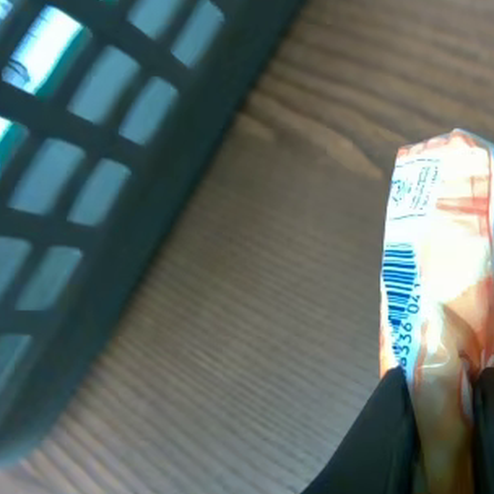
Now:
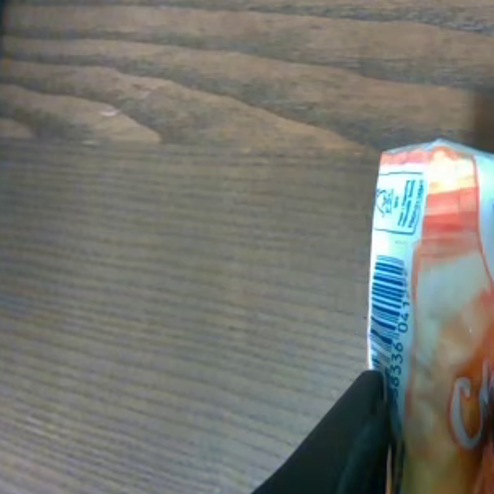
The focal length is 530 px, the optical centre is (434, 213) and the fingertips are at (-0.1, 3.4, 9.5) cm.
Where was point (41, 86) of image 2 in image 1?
[293, 106]
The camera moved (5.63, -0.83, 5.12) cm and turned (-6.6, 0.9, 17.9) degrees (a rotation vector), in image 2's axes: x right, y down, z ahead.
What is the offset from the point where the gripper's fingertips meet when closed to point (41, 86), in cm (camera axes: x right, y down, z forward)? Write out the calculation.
Match in image 1: (293, 106)
Lens distortion: small
Without the rotation = (293, 106) rotated by (6.6, -0.9, -17.9) degrees = (244, 93)
Disparity in x = 244 − 41 = 203 px
Pixels from centre = 244 − 434 = -190 px
Depth = (focal length × move right − pixels from centre × move ahead) / disparity = (530 × 5.63 − (-190) × 5.12) / 203 = (2983.9 − (-972.8)) / 203 = 3956.7 / 203 = 19.5 cm
Right of the camera ≈ -14.7 cm
Down from the camera ≈ -4.7 cm
Offset = (right, down, depth) − fingertips = (-14.7, -4.7, 19.5) − (-0.1, 3.4, 9.5) = (-14.6, -8.1, 10.0) cm
Between the fingers? no
